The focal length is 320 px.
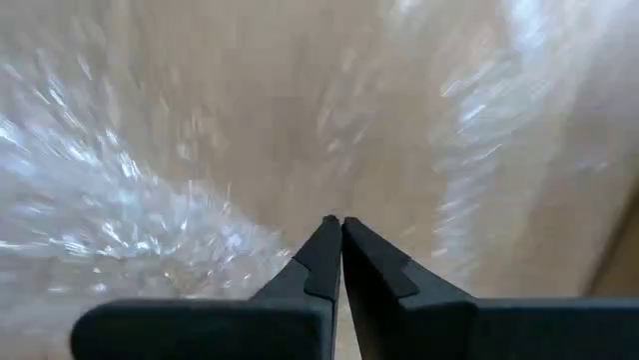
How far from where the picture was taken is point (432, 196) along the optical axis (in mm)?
130

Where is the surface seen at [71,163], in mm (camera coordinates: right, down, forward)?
(-79, -6, 102)

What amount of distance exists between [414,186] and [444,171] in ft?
0.044

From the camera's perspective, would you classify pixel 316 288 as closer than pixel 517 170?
Yes

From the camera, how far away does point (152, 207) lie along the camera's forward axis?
111 mm

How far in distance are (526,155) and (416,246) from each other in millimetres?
59

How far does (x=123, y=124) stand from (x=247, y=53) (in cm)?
4.5

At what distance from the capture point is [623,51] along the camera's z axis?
125mm

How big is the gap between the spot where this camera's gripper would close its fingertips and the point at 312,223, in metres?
0.020

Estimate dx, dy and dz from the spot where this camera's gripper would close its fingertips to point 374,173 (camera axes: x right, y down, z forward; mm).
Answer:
(10, -21, 13)

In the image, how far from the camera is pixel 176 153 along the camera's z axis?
0.106 m

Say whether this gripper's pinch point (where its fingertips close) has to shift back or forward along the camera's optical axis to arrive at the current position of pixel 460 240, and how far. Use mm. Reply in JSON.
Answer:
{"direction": "forward", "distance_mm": 31}

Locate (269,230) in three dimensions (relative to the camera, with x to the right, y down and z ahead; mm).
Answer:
(-19, 19, 122)

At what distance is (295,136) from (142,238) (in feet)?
0.214

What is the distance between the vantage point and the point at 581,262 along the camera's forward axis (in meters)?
0.160

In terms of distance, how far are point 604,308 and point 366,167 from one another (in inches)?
3.50

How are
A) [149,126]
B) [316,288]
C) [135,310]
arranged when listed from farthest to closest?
[149,126], [316,288], [135,310]

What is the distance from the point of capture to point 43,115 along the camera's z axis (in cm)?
9.6

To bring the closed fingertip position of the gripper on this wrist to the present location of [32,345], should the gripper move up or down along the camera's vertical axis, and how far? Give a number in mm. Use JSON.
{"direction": "down", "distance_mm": 43}

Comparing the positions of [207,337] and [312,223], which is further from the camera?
[312,223]

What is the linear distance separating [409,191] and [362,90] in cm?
4.4

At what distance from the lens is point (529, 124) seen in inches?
5.03

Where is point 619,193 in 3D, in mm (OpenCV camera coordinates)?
(140, 6, 149)

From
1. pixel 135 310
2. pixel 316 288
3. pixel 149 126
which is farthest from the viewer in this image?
pixel 149 126

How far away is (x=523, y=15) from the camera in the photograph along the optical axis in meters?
0.113

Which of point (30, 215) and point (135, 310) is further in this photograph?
point (30, 215)

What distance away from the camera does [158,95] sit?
0.100 m
